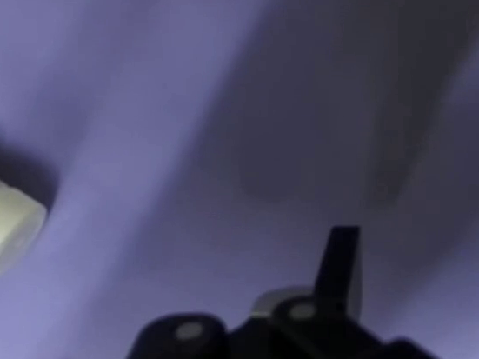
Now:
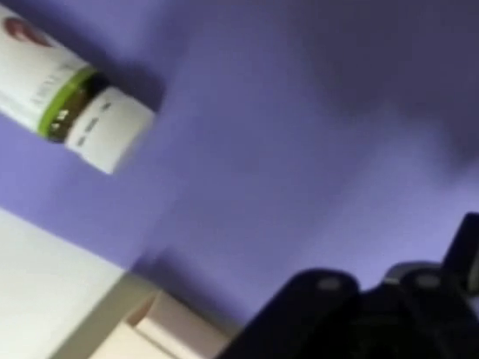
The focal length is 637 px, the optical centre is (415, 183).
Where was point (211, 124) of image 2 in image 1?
[111, 215]
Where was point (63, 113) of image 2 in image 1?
out of view
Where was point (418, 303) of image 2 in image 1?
on the gripper
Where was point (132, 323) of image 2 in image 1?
out of view
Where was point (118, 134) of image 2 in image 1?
out of view
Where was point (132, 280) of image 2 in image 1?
out of view
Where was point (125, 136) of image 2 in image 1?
out of view
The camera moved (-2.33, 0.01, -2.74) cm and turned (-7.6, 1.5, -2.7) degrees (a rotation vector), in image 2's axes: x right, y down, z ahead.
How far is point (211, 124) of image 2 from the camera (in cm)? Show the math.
Same point in image 1: (111, 215)
Lens distortion: small
Corrected for the turn = (111, 215) rotated by (7.6, -1.5, 2.7) degrees = (90, 115)
Disparity in x = 90 - 211 = -121 px
Pixels from centre = 90 - 415 = -325 px
Depth = (focal length · move right - pixels from centre · move ahead) / disparity = (637 · (-2.33) - (-325) · (-2.74)) / (-121) = (-1484.21 - 890.5) / (-121) = -2374.71 / (-121) = 19.6 cm
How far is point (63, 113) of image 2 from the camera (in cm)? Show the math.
Same point in image 1: out of view, so can't triangulate
Depth by eye ≈ 16.9 cm
